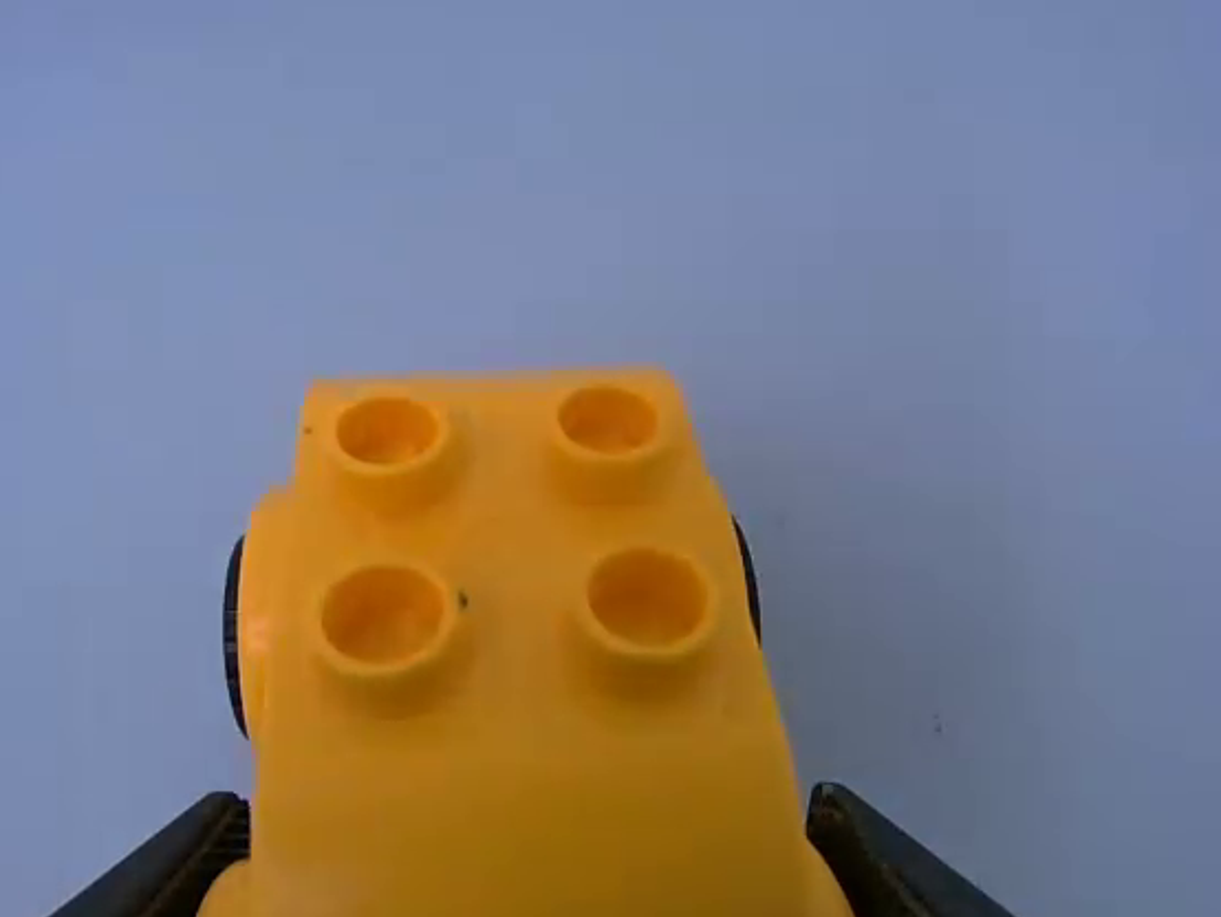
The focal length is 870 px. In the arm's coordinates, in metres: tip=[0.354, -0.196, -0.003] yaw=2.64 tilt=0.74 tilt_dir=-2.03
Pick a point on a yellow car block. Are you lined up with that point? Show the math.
Yellow car block: pixel (516, 646)
Where the gripper would land if lowered vertically: (524, 838)
Gap right in the image ≈ 0.001 m
Gap up in the image ≈ 0.015 m
Image right, in the arm's axes = (cos(yaw), sin(yaw)) = (cos(2.64), sin(2.64)) = (-0.877, 0.481)
Image up, in the arm's axes = (-sin(yaw), cos(yaw)) = (-0.481, -0.877)
Move = gap right · image right + gap up · image up = 0.001 · (-0.877, 0.481) + 0.015 · (-0.481, -0.877) = (-0.008, -0.013) m
Target = tip + move = (0.354, -0.196) + (-0.008, -0.013) = (0.346, -0.209) m
Length of the move = √((-0.008)² + (-0.013)²) = 0.015 m
Lined up (within 0.02 m)? 0.015 < 0.02, so yes
